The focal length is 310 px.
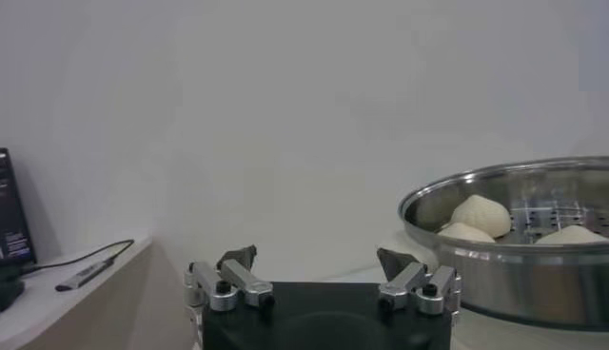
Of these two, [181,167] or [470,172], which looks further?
[181,167]

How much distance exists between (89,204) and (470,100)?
0.86 m

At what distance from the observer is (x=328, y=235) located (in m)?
0.71

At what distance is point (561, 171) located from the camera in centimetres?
43.7

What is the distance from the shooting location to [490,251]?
10.56 inches

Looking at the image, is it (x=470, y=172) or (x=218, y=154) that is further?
(x=218, y=154)

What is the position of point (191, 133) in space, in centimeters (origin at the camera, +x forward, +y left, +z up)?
(66.7, 24.4, 9.1)

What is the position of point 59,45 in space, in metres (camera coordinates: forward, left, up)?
(0.632, 0.503, 0.267)

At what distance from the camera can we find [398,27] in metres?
0.63

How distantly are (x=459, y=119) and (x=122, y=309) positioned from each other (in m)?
0.87

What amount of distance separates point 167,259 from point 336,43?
0.60 metres

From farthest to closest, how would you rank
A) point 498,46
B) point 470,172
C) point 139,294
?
point 139,294
point 498,46
point 470,172

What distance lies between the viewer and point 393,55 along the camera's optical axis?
64.5 cm

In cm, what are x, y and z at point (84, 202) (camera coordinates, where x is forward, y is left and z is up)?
(68.2, 48.8, -5.7)

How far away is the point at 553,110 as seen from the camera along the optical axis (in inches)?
25.95

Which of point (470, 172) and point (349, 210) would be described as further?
point (349, 210)

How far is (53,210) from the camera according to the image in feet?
2.24

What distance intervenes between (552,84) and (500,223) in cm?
42.7

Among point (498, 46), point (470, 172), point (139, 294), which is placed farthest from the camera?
point (139, 294)

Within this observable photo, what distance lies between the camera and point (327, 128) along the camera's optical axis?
2.206ft

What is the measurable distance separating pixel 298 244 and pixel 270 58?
1.338 ft

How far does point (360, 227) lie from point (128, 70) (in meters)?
0.60

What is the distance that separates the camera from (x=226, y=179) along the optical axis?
0.68m
